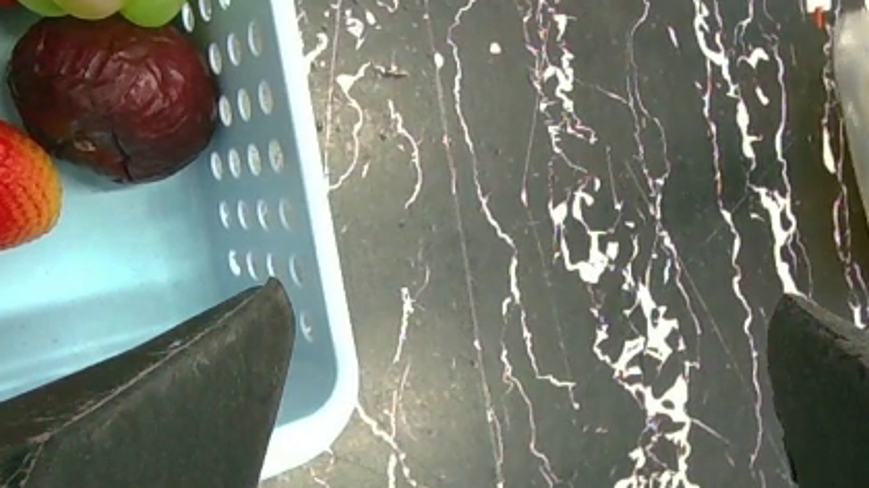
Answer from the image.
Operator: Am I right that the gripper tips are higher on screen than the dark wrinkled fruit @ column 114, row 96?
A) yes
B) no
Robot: B
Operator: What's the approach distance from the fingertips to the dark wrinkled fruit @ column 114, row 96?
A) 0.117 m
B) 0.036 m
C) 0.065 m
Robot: C
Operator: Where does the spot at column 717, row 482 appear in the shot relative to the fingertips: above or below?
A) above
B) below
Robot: B
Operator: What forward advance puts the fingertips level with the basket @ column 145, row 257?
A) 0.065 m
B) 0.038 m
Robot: A
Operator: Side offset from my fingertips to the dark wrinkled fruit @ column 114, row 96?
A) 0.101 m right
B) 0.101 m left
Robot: B
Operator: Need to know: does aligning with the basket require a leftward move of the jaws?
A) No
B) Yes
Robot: B
